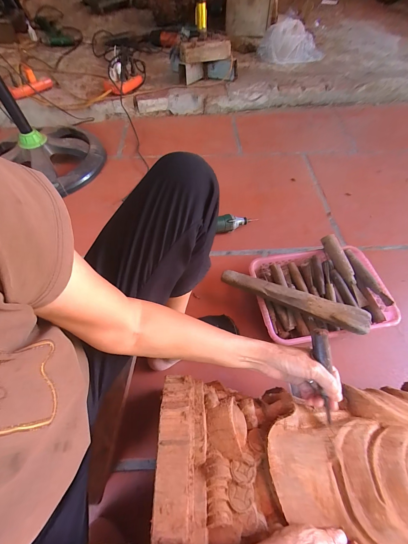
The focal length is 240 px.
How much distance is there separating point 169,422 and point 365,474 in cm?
27.8

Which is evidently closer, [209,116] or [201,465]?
[201,465]

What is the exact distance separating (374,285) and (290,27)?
4.842ft

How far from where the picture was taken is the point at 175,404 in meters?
0.37

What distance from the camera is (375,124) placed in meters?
1.14

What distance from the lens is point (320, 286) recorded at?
614 mm

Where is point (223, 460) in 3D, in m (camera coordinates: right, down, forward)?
(0.027, 0.259, 0.336)

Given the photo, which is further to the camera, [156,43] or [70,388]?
[156,43]

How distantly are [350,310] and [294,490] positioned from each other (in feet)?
1.18

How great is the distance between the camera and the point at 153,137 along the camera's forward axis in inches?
47.29

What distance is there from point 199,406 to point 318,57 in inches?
76.21

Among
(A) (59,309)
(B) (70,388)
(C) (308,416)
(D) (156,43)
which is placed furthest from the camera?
(D) (156,43)

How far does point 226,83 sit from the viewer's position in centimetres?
117.6

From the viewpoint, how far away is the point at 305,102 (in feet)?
3.99

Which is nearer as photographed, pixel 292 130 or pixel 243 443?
pixel 243 443

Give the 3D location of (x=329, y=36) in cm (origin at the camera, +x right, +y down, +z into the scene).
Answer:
(88.1, -165.4, 171.5)

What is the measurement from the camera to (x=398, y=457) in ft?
1.16

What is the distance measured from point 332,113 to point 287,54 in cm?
46.4

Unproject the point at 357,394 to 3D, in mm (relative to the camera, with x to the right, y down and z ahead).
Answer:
(266, 212, 423)

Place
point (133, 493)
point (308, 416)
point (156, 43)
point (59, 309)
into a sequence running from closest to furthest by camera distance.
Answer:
point (59, 309), point (308, 416), point (133, 493), point (156, 43)

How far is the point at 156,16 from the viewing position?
1.58 m

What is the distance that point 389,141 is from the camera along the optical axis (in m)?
1.08

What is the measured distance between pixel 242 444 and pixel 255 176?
0.89m
